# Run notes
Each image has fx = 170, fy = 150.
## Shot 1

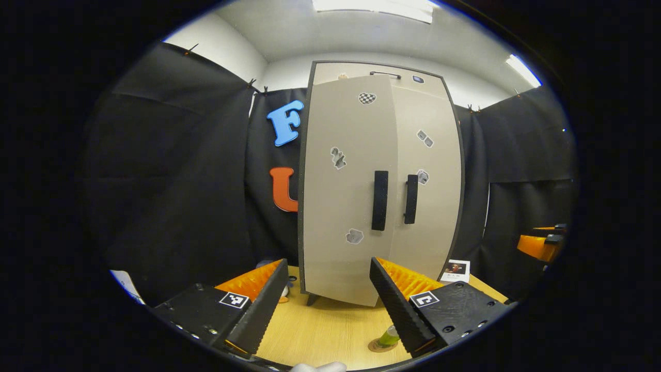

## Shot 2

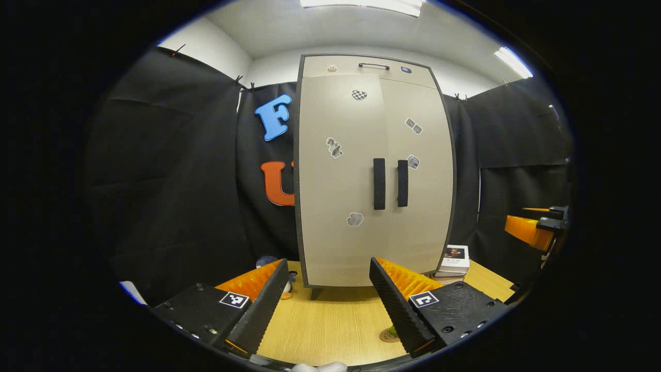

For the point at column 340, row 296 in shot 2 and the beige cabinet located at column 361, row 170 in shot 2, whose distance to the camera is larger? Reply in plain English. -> My answer is the point at column 340, row 296 in shot 2.
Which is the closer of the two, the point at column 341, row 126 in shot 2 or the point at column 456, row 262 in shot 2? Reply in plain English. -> Looks like the point at column 341, row 126 in shot 2.
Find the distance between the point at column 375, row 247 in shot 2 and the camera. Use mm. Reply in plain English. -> Roughly 431 millimetres from the viewpoint.
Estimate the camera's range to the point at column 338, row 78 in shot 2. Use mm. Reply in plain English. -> That's 399 millimetres.
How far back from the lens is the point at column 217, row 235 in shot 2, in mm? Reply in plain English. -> 695 millimetres.
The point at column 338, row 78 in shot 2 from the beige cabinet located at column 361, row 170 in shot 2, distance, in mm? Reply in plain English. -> approx 329 millimetres
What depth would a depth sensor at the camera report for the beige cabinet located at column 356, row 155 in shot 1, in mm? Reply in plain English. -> Maybe 384 millimetres.
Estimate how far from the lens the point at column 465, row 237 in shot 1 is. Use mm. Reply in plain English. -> Maybe 826 millimetres.
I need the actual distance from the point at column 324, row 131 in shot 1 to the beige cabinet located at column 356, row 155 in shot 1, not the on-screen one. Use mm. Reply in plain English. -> Around 118 millimetres.
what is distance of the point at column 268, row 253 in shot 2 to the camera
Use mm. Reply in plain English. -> It's 1004 millimetres away.
